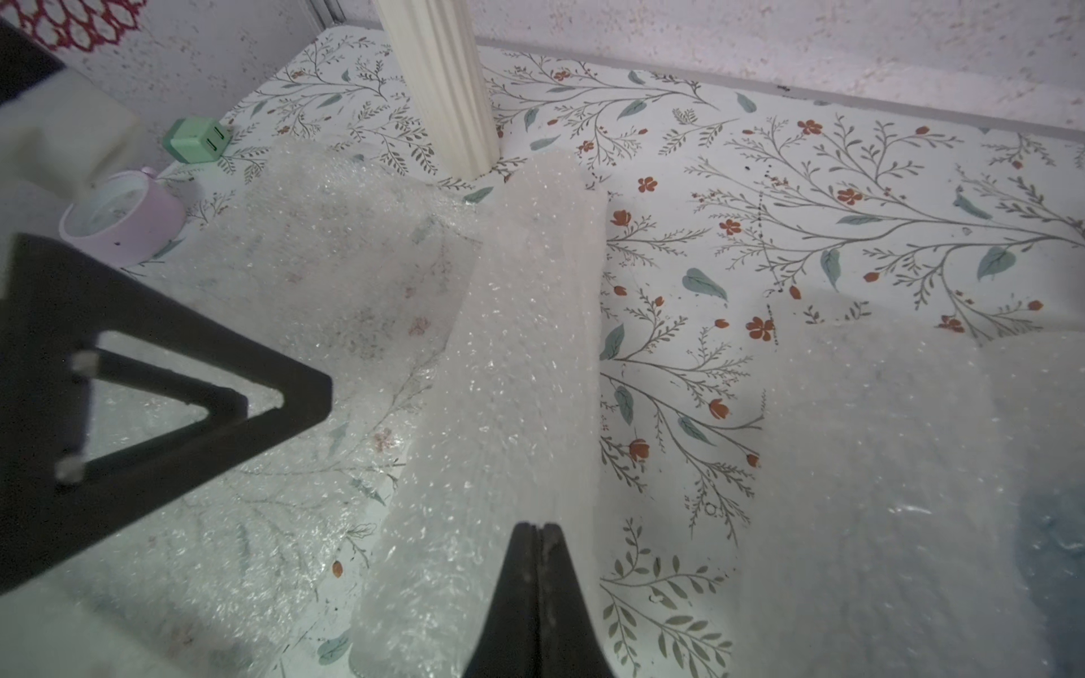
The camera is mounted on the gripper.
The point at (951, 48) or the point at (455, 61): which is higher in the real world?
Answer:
The point at (455, 61).
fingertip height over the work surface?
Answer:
About 0.127 metres.
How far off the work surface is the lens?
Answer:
About 0.234 metres.
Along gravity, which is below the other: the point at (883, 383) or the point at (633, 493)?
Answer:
The point at (633, 493).
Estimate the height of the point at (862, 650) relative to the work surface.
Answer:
About 0.072 metres.
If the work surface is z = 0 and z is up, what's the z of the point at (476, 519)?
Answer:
About 0.079 metres.
